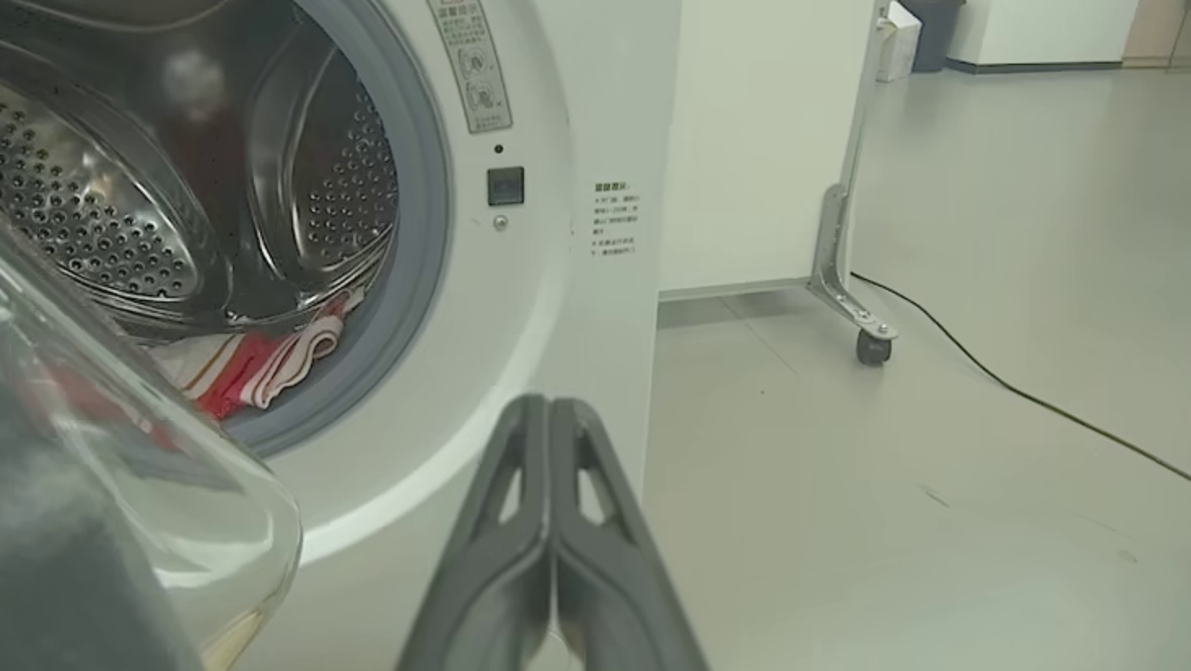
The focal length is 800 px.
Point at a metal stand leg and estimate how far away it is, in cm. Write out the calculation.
Position in the image: (876, 337)
Opposite edges: (821, 220), (871, 365)
Size in pixels = √((871 − 821)² + (365 − 220)²) = 153 px
Real size ≈ 23.8 cm
Depth = focal length × real size ÷ size in pixels = 800 × 23.8 ÷ 153 = 124.4 cm
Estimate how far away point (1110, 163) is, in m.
2.09
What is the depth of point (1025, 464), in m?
0.98
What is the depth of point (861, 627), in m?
0.76
